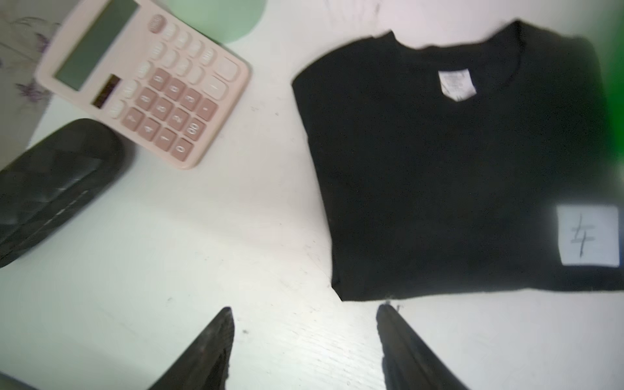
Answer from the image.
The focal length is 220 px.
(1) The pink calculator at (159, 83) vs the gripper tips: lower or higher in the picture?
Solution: higher
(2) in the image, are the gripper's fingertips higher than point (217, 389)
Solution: yes
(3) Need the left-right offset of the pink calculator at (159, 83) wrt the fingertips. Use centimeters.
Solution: left 14.1
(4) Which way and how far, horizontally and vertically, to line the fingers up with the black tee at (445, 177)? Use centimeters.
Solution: right 13.4, then up 0.4
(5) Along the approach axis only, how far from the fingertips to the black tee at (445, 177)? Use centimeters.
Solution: 13.4
